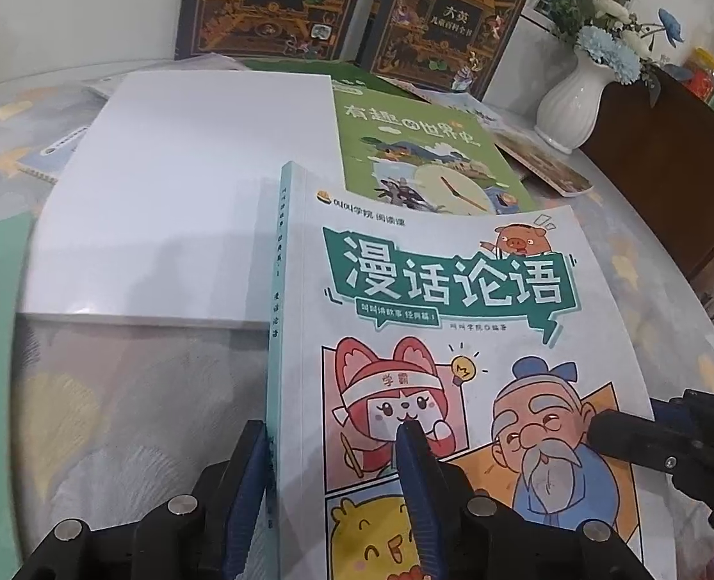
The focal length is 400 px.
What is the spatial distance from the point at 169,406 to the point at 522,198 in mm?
285

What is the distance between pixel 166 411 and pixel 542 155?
0.474 metres

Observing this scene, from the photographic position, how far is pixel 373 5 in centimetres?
39.6

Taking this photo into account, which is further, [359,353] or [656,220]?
[656,220]

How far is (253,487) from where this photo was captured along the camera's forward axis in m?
0.086

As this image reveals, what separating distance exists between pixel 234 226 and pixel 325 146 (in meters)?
0.082

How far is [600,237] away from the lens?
0.353 metres

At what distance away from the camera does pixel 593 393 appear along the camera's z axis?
0.151 meters

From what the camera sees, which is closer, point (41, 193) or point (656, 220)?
point (41, 193)

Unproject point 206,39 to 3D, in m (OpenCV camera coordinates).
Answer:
(-0.167, -0.299, 0.367)

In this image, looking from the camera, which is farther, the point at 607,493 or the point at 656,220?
the point at 656,220

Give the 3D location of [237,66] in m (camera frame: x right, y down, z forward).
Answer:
(-0.111, -0.221, 0.327)

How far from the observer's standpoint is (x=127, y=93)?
227mm

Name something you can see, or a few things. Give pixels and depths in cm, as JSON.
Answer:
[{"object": "white book", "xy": [182, 191], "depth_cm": 18.5}, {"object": "comic book", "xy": [438, 313], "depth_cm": 16.6}]

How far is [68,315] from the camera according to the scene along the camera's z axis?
0.135 metres

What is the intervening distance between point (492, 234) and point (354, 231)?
0.261 feet

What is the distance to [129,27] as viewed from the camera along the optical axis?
1.074ft

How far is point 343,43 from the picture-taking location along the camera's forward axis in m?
0.430
